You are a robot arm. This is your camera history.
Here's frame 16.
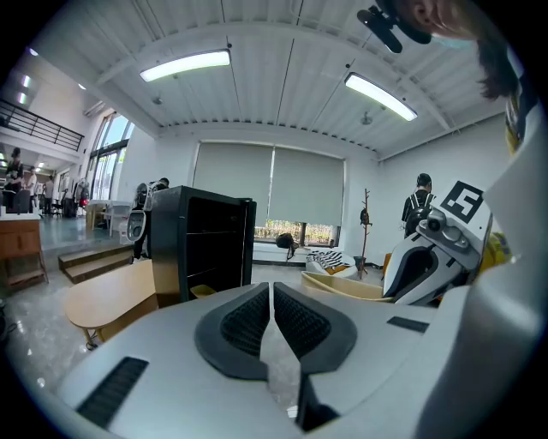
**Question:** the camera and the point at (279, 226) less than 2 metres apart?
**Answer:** No

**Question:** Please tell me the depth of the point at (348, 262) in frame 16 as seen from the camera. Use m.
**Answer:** 1.93

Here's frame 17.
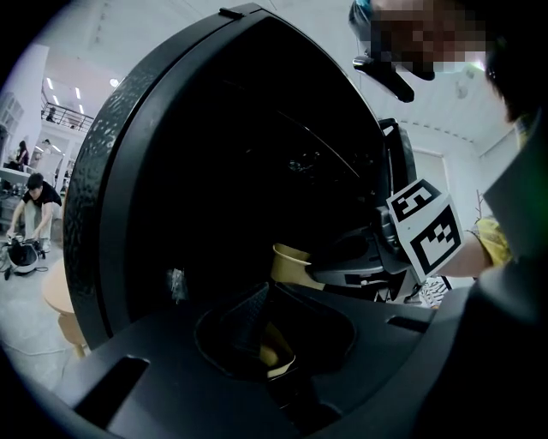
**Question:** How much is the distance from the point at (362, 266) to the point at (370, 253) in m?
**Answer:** 0.02

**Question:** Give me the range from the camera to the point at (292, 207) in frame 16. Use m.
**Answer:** 2.55

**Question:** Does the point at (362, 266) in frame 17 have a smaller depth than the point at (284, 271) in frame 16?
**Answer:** Yes

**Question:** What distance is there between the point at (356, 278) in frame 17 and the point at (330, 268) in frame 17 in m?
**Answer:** 0.03

